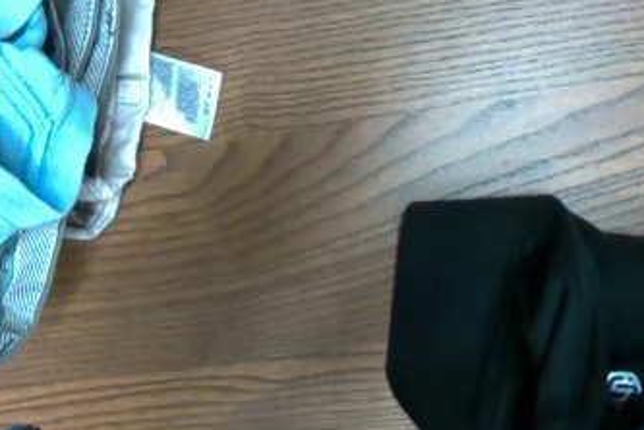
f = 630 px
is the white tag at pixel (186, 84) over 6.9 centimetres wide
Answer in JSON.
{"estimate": false}
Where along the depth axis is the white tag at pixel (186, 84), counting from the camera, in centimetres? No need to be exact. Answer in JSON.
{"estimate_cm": 33}
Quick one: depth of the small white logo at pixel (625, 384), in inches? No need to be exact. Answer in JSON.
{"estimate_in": 11}
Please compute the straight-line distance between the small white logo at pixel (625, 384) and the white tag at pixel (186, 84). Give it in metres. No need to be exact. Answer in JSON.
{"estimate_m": 0.26}
